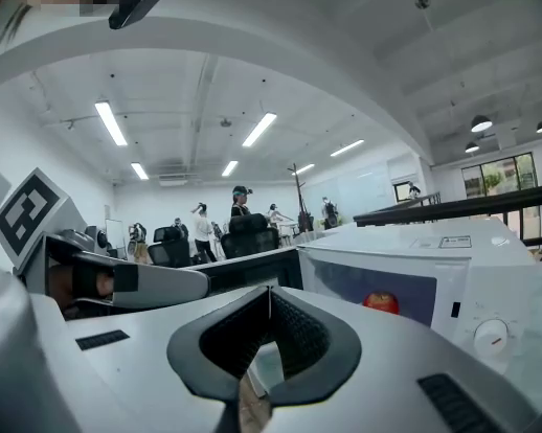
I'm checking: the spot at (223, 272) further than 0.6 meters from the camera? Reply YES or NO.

NO

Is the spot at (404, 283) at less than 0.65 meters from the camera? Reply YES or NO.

YES

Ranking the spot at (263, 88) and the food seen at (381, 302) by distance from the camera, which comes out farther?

The spot at (263, 88)

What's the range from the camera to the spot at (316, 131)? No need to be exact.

4.0 meters

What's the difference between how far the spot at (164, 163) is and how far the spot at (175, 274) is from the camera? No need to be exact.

4.2 meters

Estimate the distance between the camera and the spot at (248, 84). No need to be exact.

2.3 meters

